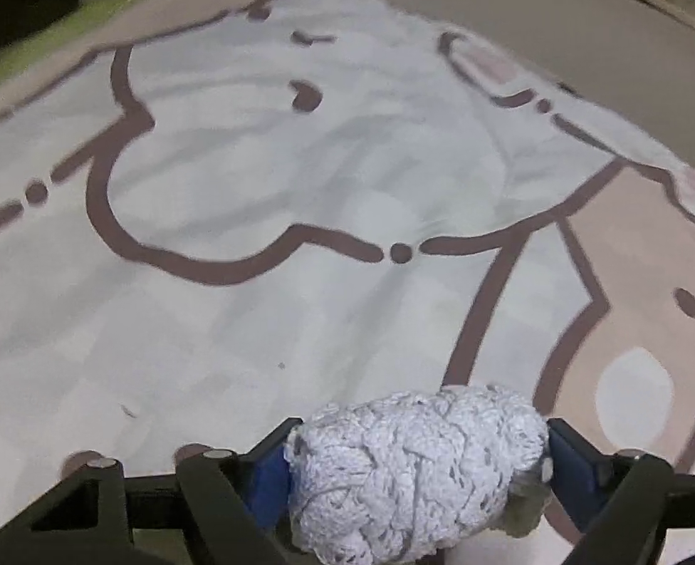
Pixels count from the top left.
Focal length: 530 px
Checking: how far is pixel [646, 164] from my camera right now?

Pixel [646, 164] sits about 13.8in away.

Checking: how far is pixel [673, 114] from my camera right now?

Pixel [673, 114] sits about 17.8in away.

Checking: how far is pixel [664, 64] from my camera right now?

Pixel [664, 64] sits about 20.8in away.

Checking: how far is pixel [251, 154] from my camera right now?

Pixel [251, 154] sits about 10.7in away.

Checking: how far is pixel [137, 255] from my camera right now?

Pixel [137, 255] sits about 8.6in away.

